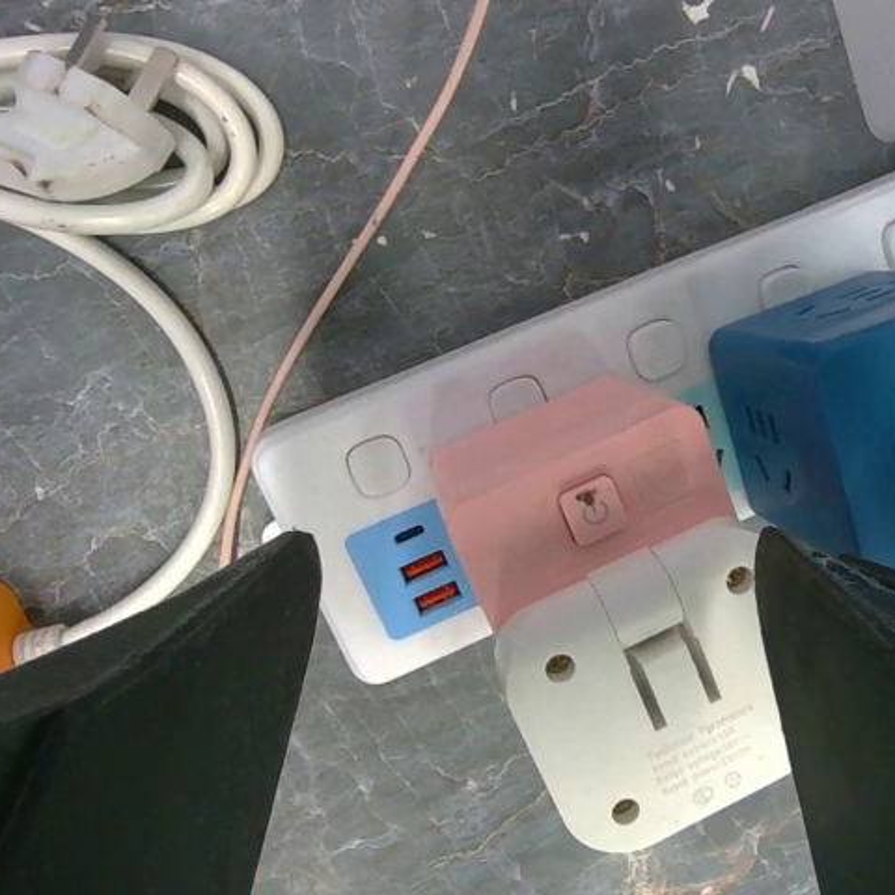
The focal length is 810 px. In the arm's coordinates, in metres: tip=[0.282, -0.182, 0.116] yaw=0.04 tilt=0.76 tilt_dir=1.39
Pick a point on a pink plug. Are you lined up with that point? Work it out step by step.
Pink plug: at (580, 495)
Going straight down, the gripper lands at: (516, 527)
Error right in the picture ≈ 0.013 m
Error up in the picture ≈ 0.006 m
Picture right, in the arm's axes = (cos(yaw), sin(yaw)) = (cos(0.04), sin(0.04)) = (0.999, 0.040)
Picture up, in the arm's axes = (-sin(yaw), cos(yaw)) = (-0.040, 0.999)
Move = error right * picture right + error up * picture up = 0.013 * (0.999, 0.040) + 0.006 * (-0.040, 0.999) = (0.013, 0.007) m
New position = tip + move = (0.282, -0.182) + (0.013, 0.007) = (0.295, -0.175) m
Distance to move = sqrt(0.013^2 + 0.007^2) = 0.015 m
Lined up (within 0.02 m)? 0.015 < 0.02, so yes
